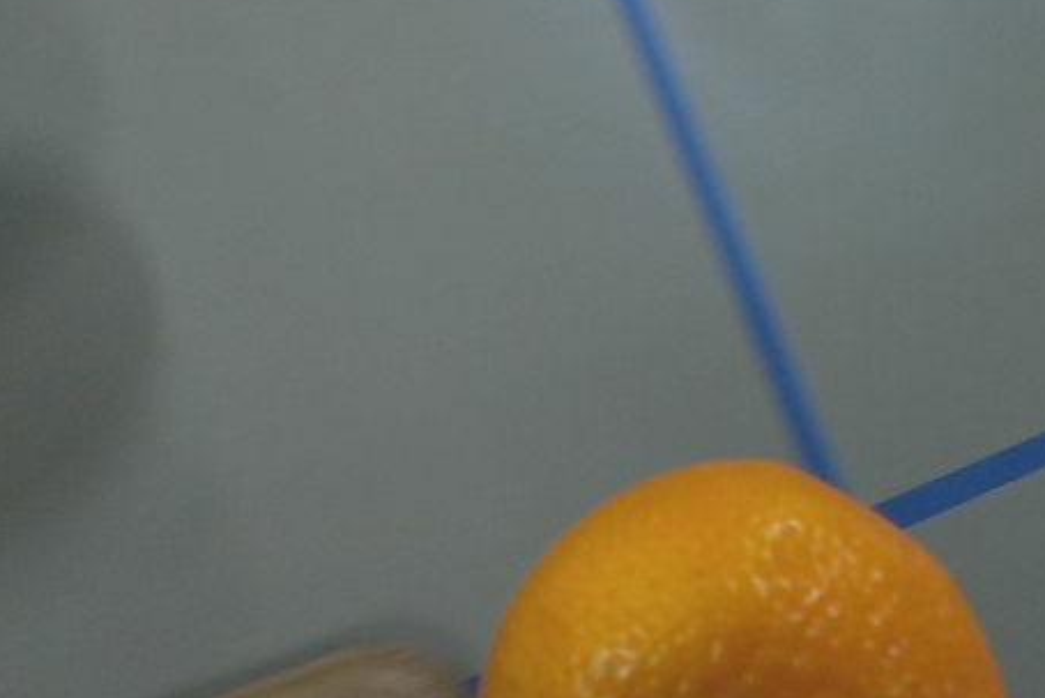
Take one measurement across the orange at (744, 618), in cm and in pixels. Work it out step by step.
Physical size ≈ 6.5 cm
Endpoints: (505, 618), (972, 618)
Size in pixels = 972 − 505 = 467 px
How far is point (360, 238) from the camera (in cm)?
34.6
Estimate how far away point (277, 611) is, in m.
0.30
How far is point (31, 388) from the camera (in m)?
0.31
